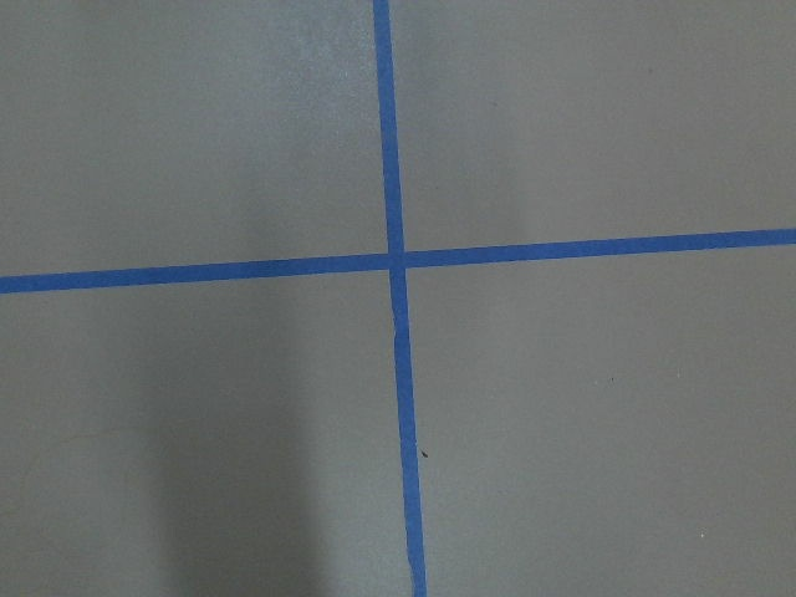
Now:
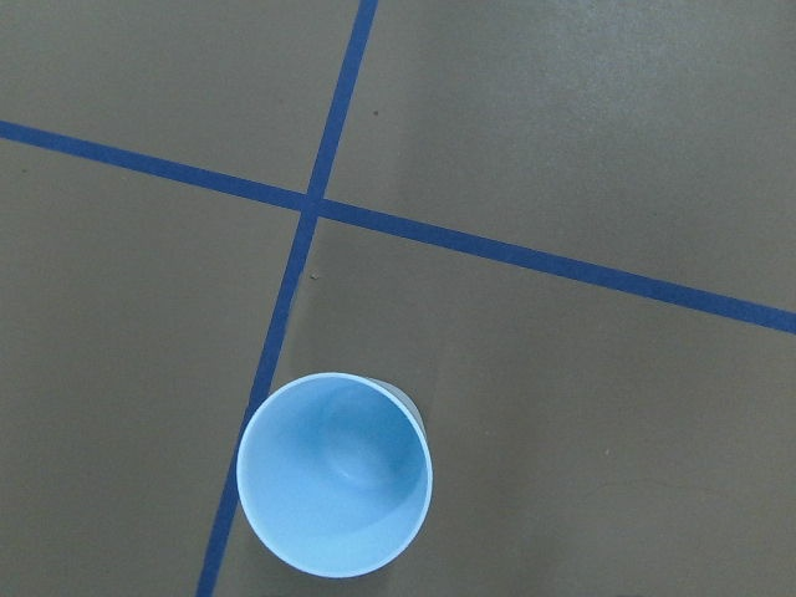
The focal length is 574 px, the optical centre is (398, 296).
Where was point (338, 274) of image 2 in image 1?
out of view
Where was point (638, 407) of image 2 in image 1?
[48, 381]
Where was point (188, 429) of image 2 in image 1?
out of view
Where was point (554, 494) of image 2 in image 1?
[4, 477]
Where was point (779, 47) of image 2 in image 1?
[68, 60]
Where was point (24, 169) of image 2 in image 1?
out of view
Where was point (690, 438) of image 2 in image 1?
[96, 391]
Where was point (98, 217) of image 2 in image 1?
out of view
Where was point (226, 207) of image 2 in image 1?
out of view
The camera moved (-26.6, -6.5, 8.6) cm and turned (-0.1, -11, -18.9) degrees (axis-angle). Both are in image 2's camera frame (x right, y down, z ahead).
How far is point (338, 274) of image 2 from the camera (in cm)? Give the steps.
In image 1: out of view, so can't triangulate
Estimated depth ≈ 31.0 cm
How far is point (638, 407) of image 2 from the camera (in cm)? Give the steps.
In image 1: (48, 381)
Lens distortion: small
With the camera's turn undone = (48, 381) rotated by (0.1, 11, 18.9) degrees = (176, 282)
Disparity in x = 176 - 638 = -462 px
Pixels from centre = 176 - 398 = -222 px
Depth = (focal length × move right - pixels from centre × move ahead) / disparity = (574 × (-26.6) - (-222) × 8.6) / (-462) = (-15268.4 - (-1909.2)) / (-462) = -13359.2 / (-462) = 28.9 cm
